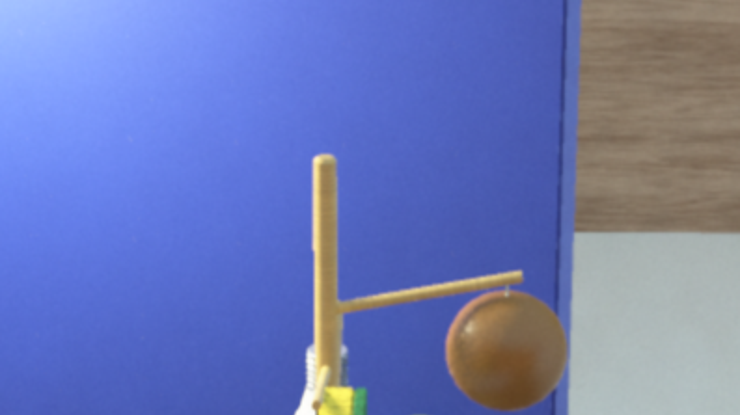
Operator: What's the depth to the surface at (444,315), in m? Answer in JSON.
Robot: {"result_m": 1.70}
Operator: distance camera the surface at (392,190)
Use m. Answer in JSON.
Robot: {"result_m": 1.68}
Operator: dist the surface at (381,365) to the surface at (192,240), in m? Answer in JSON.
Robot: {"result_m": 0.15}
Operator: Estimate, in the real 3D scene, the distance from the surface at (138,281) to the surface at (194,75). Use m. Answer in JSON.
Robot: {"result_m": 0.15}
